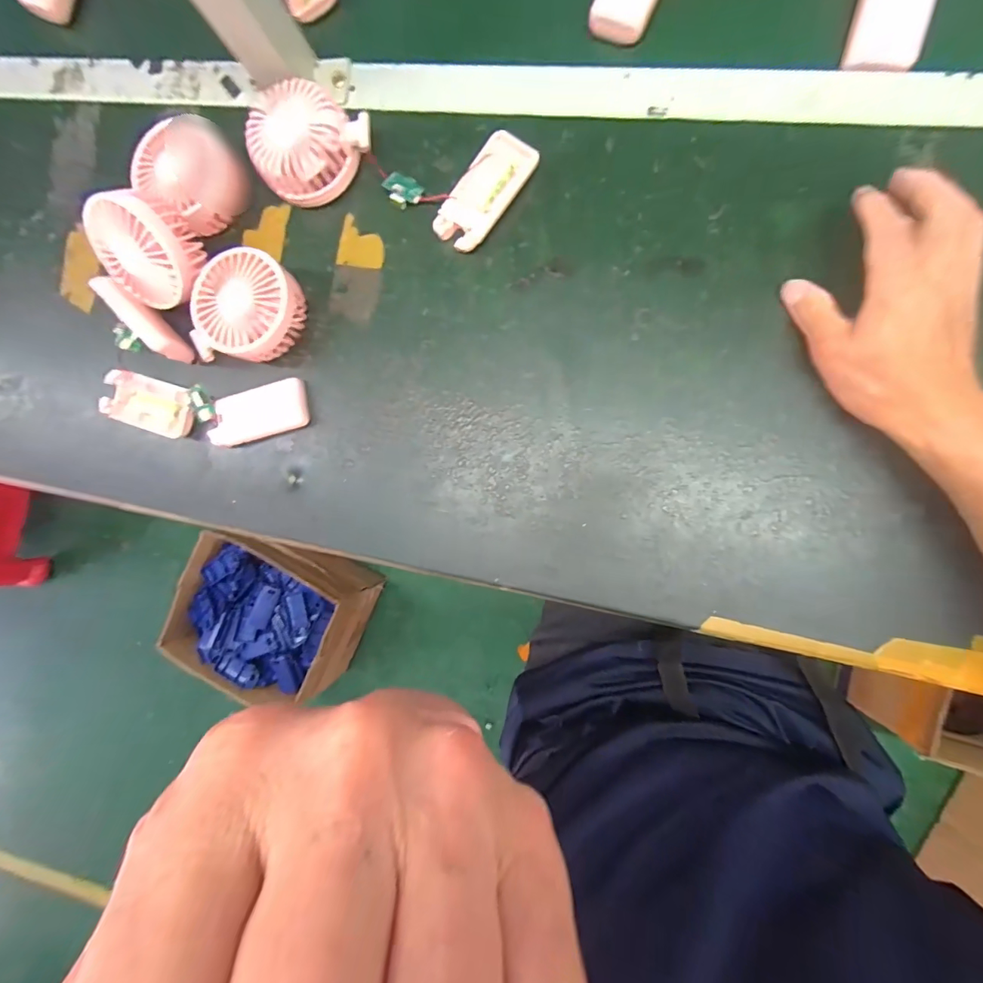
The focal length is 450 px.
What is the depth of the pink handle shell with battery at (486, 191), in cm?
37.8
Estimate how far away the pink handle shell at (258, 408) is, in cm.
40.3
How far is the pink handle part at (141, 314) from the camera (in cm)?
40.1
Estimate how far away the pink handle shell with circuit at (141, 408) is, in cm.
42.1
